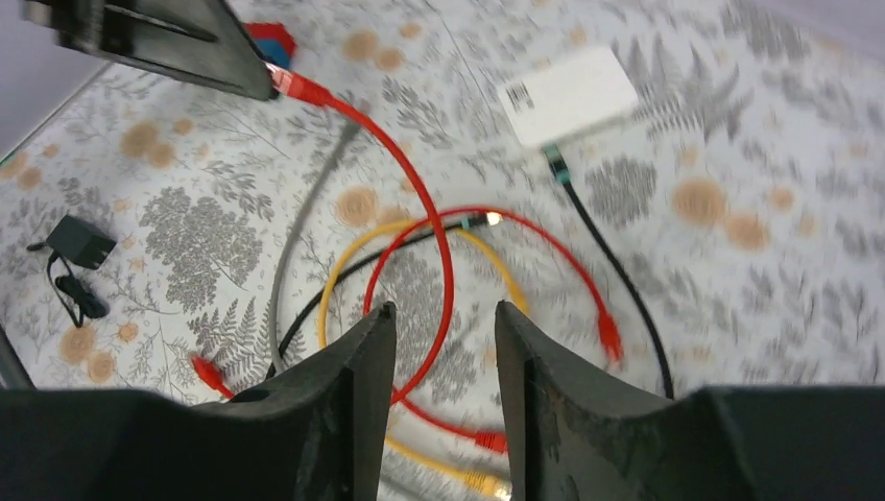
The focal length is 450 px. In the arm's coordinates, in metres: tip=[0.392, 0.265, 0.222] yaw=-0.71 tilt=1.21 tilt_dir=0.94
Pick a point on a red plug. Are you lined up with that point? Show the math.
Red plug: at (610, 338)
Where the gripper would land if lowered straight down: (501, 366)
Offset right in the picture ~ 0.081 m
Offset up in the picture ~ 0.017 m
Picture right, in the arm's axes = (cos(yaw), sin(yaw)) = (cos(-0.71), sin(-0.71)) = (0.758, -0.652)
Picture up, in the arm's axes = (-sin(yaw), cos(yaw)) = (0.652, 0.758)
Move = offset right * picture right + offset up * picture up = 0.081 * (0.758, -0.652) + 0.017 * (0.652, 0.758) = (0.072, -0.040) m
Goal = tip + move = (0.392, 0.265) + (0.072, -0.040) = (0.464, 0.225) m
Distance to move = sqrt(0.072**2 + (-0.040)**2) = 0.082 m
Lined up (within 0.02 m)? 0.082 >= 0.02, so no
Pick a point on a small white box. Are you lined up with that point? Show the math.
Small white box: at (576, 94)
Where the gripper would land if lowered straight down: (501, 366)
Offset right in the picture ~ 0.075 m
Offset up in the picture ~ 0.220 m
Picture right, in the arm's axes = (cos(yaw), sin(yaw)) = (cos(-0.71), sin(-0.71)) = (0.758, -0.652)
Picture up, in the arm's axes = (-sin(yaw), cos(yaw)) = (0.652, 0.758)
Move = offset right * picture right + offset up * picture up = 0.075 * (0.758, -0.652) + 0.220 * (0.652, 0.758) = (0.200, 0.118) m
Goal = tip + move = (0.392, 0.265) + (0.200, 0.118) = (0.592, 0.383) m
Distance to move = sqrt(0.200**2 + 0.118**2) = 0.232 m
Lined up (within 0.02 m)? 0.232 >= 0.02, so no
